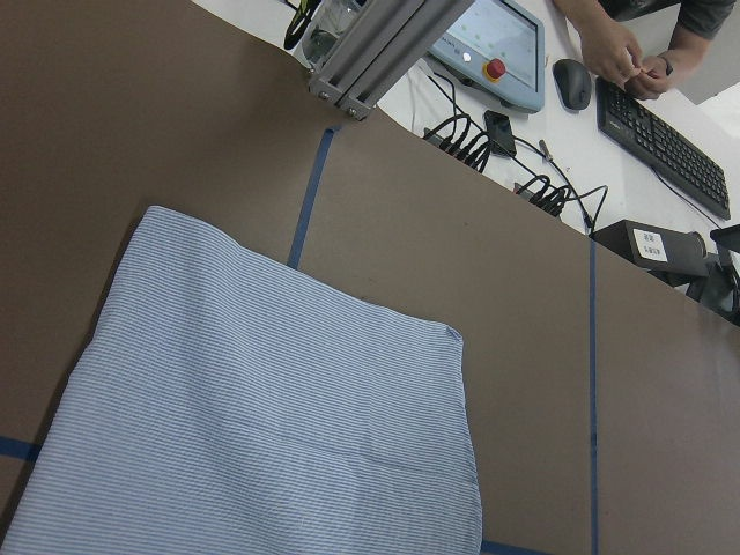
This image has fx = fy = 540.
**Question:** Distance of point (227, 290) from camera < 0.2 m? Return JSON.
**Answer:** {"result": false}

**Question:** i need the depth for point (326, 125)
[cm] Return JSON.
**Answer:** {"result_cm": 54.0}

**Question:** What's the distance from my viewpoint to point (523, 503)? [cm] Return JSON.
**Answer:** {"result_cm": 52.9}

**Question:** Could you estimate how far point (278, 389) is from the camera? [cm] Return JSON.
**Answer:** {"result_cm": 42.3}

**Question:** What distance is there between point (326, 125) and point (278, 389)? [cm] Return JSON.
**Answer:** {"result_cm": 26.9}

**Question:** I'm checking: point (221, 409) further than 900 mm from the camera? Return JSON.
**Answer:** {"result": false}

